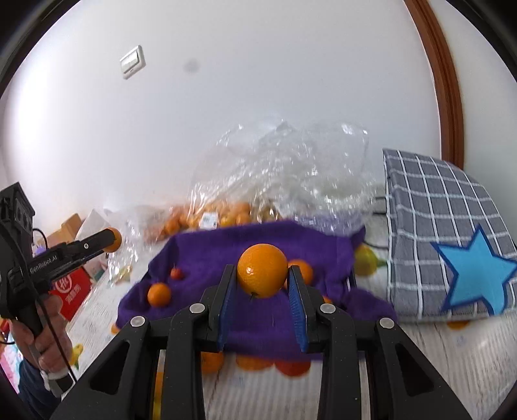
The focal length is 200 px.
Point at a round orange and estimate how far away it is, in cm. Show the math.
Position in the image: (262, 264)
Endpoints: (262, 243), (262, 297)
Size in the image = 297 - 243 = 54 px
True size ≈ 3.3 cm
Depth = focal length * true size / size in the image = 200 * 3.3 / 54 = 12.2 cm
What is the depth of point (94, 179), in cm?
57.5
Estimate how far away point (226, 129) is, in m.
0.445
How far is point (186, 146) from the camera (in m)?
0.479
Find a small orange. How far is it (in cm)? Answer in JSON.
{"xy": [158, 295], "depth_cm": 26.0}
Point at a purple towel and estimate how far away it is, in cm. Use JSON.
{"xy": [205, 258], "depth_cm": 35.4}
